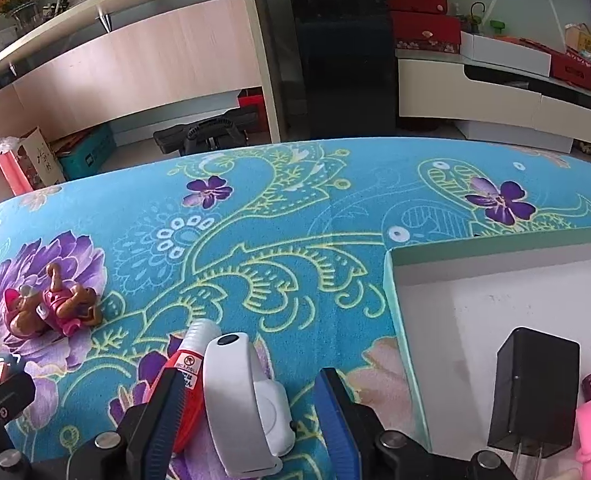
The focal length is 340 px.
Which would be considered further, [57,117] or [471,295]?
[57,117]

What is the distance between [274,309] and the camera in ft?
0.623

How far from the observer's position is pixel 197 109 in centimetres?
144.8

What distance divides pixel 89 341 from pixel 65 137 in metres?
1.594

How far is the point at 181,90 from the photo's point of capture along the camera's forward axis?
1.240 metres

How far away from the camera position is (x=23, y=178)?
1000 millimetres

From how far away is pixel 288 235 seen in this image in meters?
0.231

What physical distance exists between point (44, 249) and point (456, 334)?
0.346m

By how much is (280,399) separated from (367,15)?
1137mm

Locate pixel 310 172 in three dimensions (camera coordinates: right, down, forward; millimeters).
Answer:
(14, -57, 282)

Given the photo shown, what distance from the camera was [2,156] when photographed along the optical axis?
939 mm

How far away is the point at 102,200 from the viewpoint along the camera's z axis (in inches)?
11.93

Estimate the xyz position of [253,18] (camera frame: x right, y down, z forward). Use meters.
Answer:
(-0.078, -0.555, 0.703)

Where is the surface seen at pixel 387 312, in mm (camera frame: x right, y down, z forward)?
(53, 39, 183)

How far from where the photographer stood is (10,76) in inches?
42.25

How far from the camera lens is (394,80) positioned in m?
1.052

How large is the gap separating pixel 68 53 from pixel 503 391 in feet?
5.388

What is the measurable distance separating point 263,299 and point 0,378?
0.159 metres

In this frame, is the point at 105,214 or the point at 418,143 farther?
the point at 418,143

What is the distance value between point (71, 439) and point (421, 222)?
263mm

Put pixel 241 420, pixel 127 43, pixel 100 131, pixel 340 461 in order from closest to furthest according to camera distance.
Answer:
pixel 340 461, pixel 241 420, pixel 127 43, pixel 100 131

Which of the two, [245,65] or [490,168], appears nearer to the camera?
[490,168]

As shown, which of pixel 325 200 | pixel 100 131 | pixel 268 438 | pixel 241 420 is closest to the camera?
pixel 241 420
